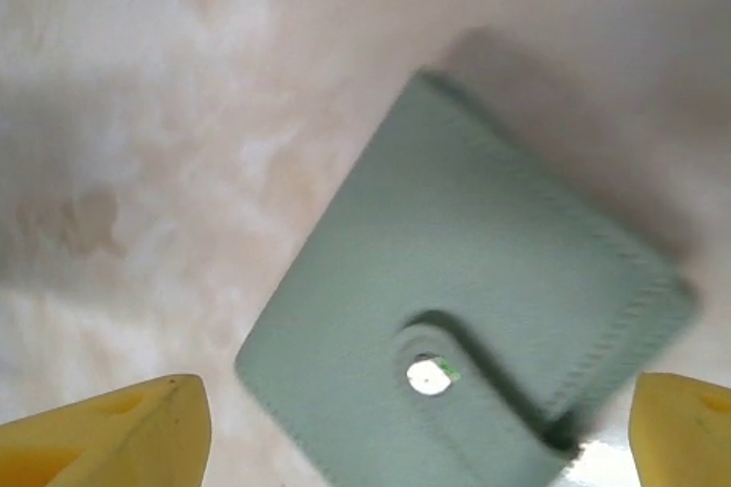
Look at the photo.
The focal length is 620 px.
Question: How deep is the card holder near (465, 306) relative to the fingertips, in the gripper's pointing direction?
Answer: 0.043 meters

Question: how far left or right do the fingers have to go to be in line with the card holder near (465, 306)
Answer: Right 0.011 meters

